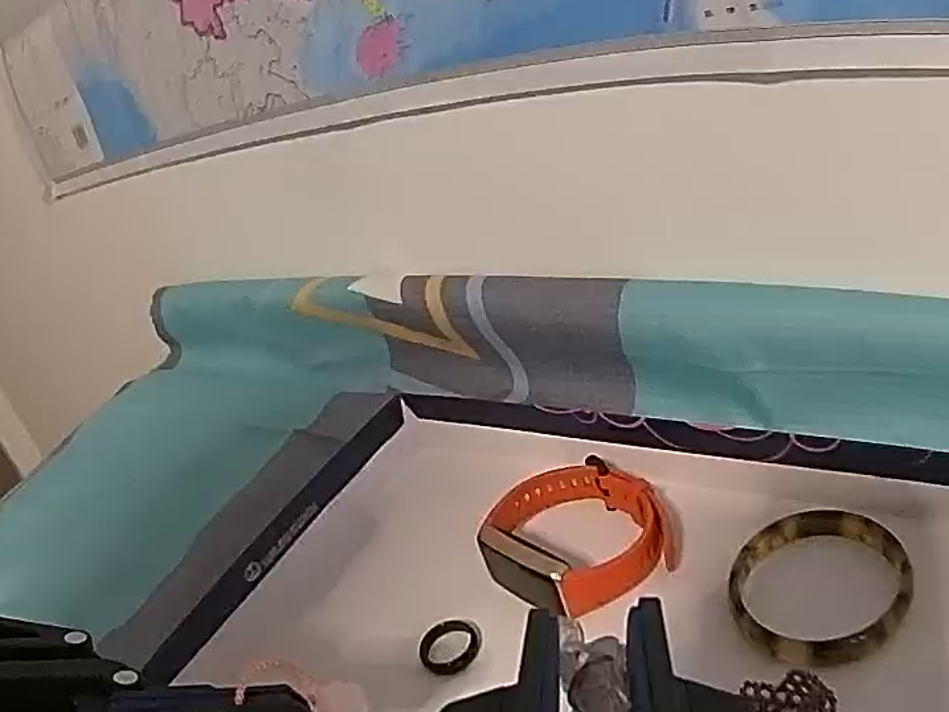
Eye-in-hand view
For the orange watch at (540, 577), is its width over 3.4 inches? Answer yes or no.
No

